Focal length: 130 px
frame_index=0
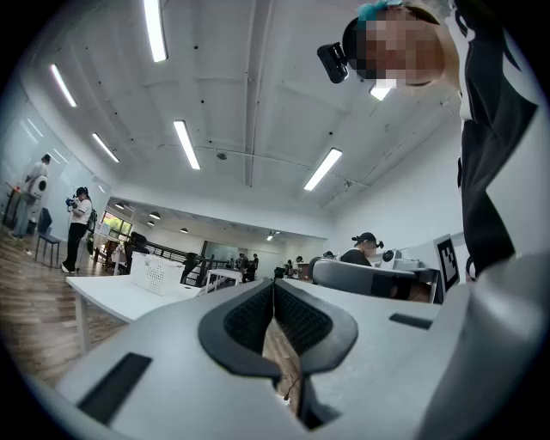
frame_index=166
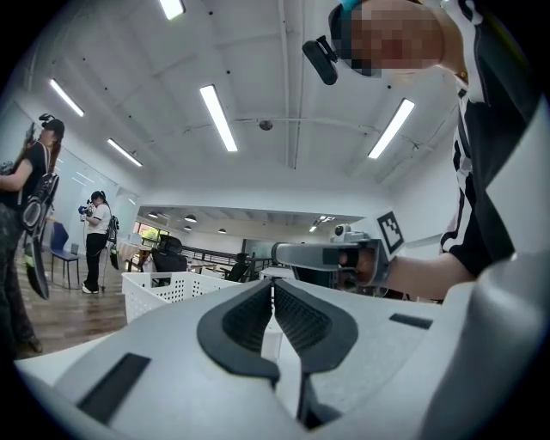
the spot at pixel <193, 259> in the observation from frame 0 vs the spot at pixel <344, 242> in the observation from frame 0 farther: the spot at pixel <344, 242> in the observation from frame 0
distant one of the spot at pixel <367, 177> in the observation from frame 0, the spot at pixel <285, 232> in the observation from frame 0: the spot at pixel <285, 232> in the observation from frame 0
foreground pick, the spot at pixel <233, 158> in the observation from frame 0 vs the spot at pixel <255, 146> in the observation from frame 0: the spot at pixel <255, 146> in the observation from frame 0
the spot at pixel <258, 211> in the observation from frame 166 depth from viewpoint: 10.6 feet
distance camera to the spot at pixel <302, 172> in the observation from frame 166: 10.9 feet
